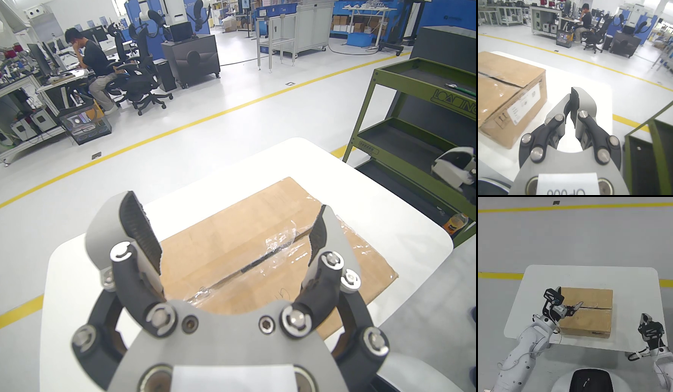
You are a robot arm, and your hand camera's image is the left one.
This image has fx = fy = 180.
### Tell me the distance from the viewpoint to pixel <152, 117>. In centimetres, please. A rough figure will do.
256 cm.

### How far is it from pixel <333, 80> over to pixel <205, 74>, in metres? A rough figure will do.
2.14 m.

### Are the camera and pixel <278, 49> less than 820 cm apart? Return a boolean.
True

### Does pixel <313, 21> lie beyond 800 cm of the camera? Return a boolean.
False

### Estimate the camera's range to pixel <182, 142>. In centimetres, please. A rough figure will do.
203 cm.

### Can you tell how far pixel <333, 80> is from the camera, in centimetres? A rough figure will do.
277 cm.

